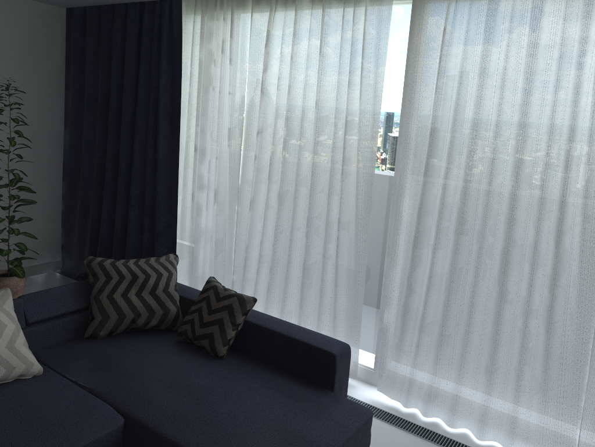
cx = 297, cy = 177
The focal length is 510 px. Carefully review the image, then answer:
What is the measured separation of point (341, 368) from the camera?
2.76 m

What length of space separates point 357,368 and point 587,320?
1.44m

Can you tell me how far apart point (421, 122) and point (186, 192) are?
2076mm

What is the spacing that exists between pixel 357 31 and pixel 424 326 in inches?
72.5

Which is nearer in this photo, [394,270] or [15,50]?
[394,270]

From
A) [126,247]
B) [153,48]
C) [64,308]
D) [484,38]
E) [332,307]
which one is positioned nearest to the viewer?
[484,38]

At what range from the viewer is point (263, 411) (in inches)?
95.8

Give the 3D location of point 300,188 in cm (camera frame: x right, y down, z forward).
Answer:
(2, 8, 357)

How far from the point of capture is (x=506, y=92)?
8.96 feet

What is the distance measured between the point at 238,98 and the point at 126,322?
176 cm

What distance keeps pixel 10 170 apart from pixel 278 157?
2.27 meters

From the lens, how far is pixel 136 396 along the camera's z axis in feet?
8.12

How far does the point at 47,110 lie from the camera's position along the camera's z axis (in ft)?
15.9

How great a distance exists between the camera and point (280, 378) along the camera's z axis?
277cm

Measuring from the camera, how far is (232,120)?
3.88m

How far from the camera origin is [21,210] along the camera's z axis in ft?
15.6

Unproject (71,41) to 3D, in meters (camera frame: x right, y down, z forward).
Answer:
(-2.16, -1.30, 4.89)

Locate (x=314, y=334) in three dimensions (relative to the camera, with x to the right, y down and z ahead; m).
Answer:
(0.10, 0.89, 2.90)

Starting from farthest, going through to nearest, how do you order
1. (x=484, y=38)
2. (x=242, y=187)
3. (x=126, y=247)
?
1. (x=126, y=247)
2. (x=242, y=187)
3. (x=484, y=38)

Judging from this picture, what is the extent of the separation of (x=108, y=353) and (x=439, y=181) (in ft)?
6.92

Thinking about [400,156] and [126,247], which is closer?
[400,156]

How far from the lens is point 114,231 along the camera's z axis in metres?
4.56

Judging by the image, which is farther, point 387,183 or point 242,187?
point 242,187
